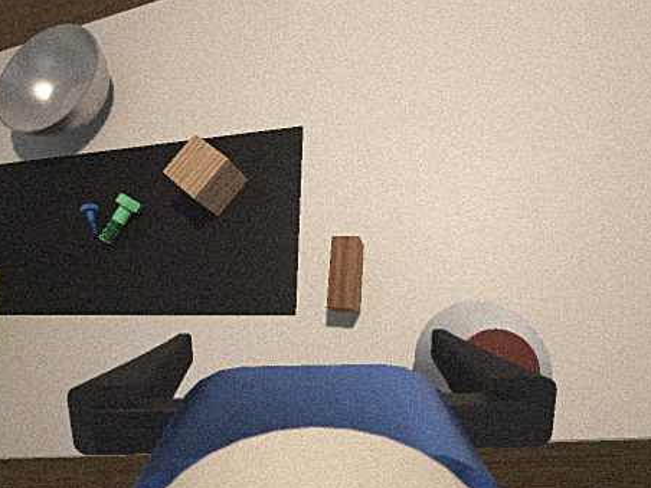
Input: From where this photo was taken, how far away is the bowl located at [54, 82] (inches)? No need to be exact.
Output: Depth: 21 in.
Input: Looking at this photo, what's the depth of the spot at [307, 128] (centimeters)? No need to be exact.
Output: 44 cm.
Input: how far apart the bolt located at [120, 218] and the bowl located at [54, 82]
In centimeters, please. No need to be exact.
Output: Looks like 26 cm.
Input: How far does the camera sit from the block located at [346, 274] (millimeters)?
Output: Roughly 348 mm from the viewpoint.
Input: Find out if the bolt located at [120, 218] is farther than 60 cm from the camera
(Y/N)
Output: N
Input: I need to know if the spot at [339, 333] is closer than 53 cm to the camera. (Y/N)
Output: Y
